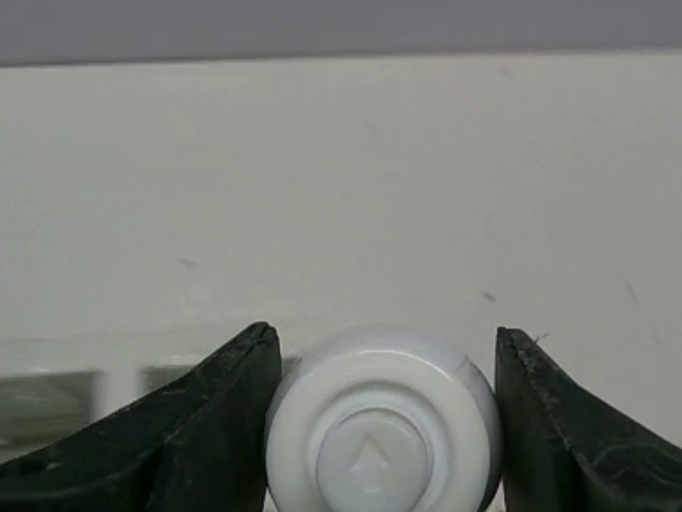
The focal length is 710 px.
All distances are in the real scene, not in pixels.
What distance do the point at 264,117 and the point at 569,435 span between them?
1.562ft

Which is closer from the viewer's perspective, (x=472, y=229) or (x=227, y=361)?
(x=227, y=361)

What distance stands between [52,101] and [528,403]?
1.637 feet

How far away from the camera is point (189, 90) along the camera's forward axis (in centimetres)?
53.9

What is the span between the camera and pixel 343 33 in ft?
1.798

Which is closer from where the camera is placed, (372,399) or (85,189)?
(372,399)

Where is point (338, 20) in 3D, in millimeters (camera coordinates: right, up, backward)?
(-1, 177, -536)

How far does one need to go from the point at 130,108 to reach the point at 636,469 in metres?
0.507

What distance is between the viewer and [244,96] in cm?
54.3

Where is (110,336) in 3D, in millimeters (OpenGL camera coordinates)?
(-100, -36, -320)

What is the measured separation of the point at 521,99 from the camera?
0.573 m

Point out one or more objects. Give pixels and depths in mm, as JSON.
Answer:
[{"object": "white bottle", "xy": [383, 446], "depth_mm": 115}]

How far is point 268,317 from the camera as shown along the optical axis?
1.536 ft

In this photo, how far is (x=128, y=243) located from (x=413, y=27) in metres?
0.270

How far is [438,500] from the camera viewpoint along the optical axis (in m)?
0.117

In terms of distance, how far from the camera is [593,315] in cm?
49.3

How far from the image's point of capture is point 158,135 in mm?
520

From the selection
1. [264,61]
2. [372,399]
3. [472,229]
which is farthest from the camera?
[264,61]
